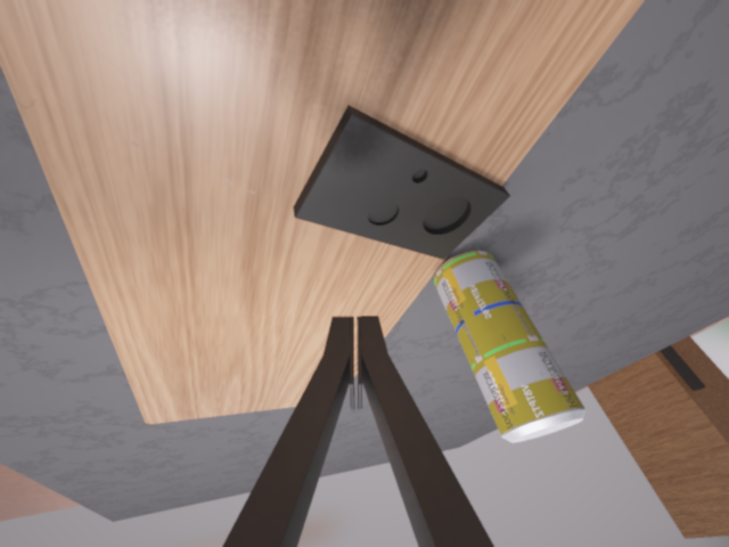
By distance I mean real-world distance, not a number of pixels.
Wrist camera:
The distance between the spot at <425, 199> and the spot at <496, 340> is 4.1 in.
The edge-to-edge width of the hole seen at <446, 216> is 1.3 in.
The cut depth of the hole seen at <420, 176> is 0.2 in.
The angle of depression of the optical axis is 36°.
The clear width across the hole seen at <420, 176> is 0.4 in.
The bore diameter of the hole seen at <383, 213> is 0.8 in.
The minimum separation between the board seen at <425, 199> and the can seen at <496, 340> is 0.5 in.
